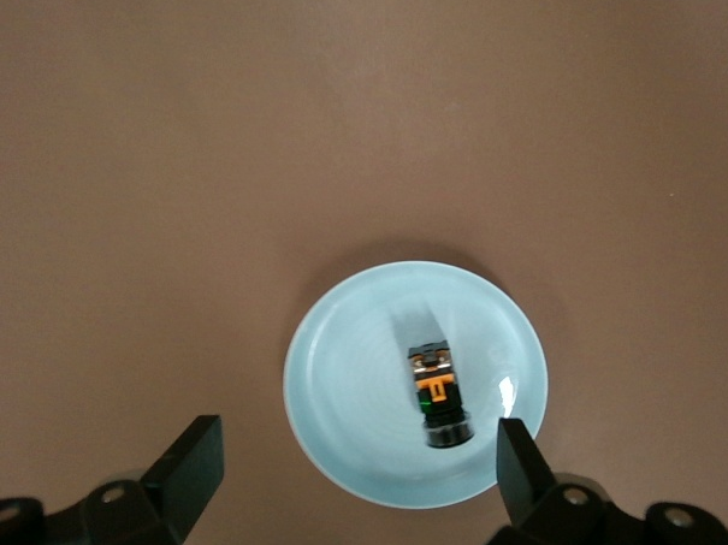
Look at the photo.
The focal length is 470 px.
Measured along the approach axis, the fingertips are short of the light blue plate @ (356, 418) by 17.8 cm.
The sideways correction needed to align the end effector with the light blue plate is 1.4 cm left.
